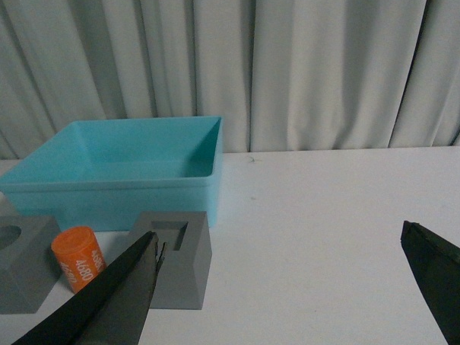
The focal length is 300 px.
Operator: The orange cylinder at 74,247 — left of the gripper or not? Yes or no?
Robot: yes
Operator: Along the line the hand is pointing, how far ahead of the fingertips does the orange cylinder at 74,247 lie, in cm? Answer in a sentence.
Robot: Projected onto the approach axis, the distance from the fingertips to the orange cylinder at 74,247 comes to 17.7 cm.
